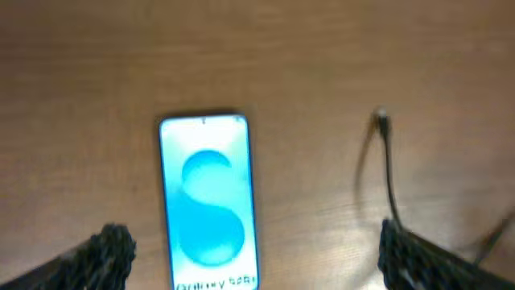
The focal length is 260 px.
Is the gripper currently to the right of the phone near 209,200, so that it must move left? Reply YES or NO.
YES
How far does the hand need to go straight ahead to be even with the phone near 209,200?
Roughly 108 mm ahead of the tips.
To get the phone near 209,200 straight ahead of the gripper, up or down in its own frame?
It's down in the gripper's frame.
